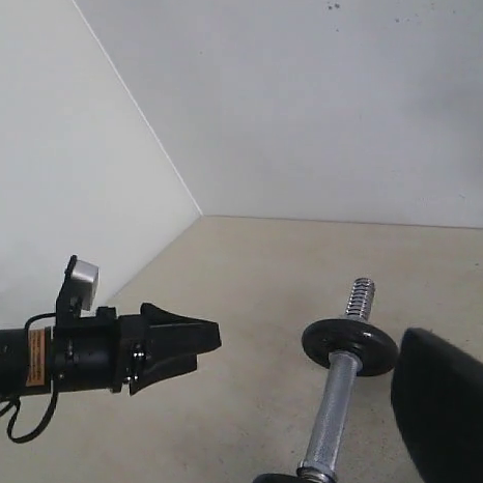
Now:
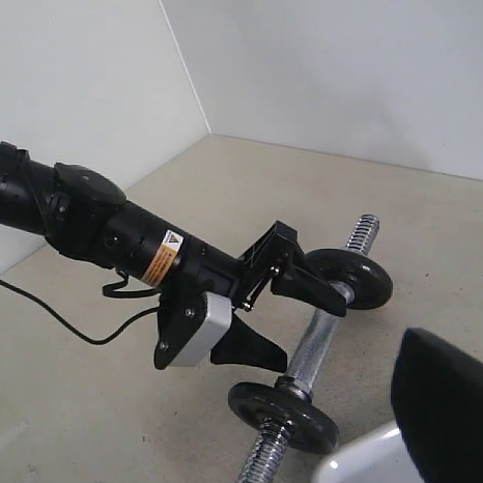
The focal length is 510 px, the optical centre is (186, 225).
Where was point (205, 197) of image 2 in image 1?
[204, 280]
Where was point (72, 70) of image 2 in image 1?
[61, 179]
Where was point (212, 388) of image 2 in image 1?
[235, 482]
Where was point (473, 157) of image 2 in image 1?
[452, 207]
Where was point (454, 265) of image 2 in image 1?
[456, 317]
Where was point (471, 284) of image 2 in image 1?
[475, 334]
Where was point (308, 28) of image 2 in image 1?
[274, 112]
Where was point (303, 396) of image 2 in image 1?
[326, 480]
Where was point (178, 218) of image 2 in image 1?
[181, 304]
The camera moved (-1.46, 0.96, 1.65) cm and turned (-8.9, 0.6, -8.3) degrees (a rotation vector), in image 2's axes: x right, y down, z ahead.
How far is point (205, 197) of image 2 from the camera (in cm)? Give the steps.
Same point in image 1: (204, 280)
Lens distortion: small
With the camera's turn undone = (204, 280) rotated by (8.9, -0.6, 8.3) degrees = (196, 202)
Parallax in x = 196 − 205 = -9 px, too small to triangulate
Depth by eye ≈ 93.6 cm
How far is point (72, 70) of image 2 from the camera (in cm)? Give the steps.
Same point in image 1: (61, 179)
Lens distortion: small
With the camera's turn undone = (61, 179) rotated by (8.9, -0.6, 8.3) degrees = (66, 79)
Parallax in y = 79 − 70 = 9 px, too small to triangulate
Depth by eye ≈ 92.6 cm
